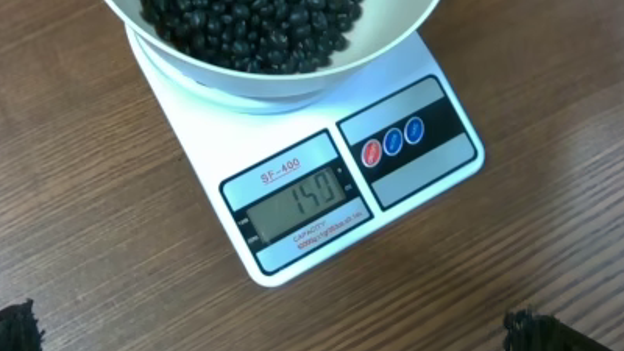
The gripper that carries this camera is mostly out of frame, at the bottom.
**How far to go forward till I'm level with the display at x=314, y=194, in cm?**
16.6

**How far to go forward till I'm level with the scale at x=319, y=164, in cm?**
17.6

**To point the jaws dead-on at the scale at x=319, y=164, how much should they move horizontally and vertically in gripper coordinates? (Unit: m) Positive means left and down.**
-0.018, 0.053

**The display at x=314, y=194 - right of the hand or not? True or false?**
True

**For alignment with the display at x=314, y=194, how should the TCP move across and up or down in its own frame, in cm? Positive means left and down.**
-1.5, 6.6

